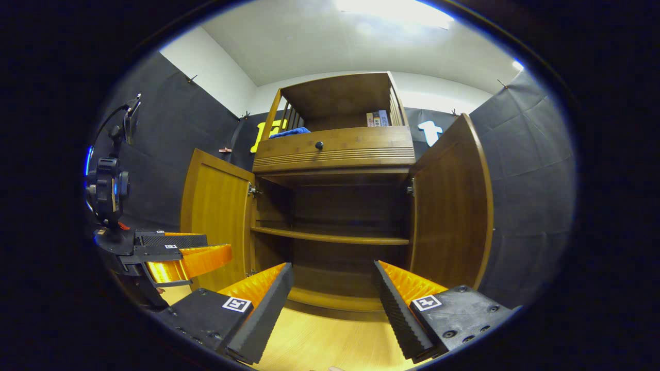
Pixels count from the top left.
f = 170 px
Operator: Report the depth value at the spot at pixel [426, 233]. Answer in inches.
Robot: 12.0
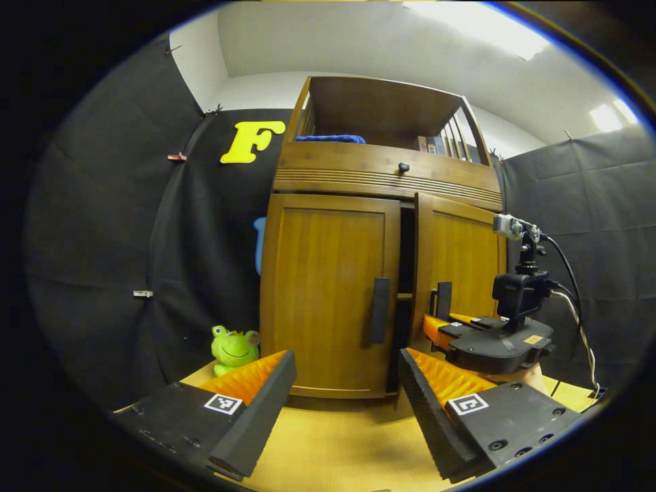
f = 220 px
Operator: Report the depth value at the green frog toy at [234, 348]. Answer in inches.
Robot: 18.8
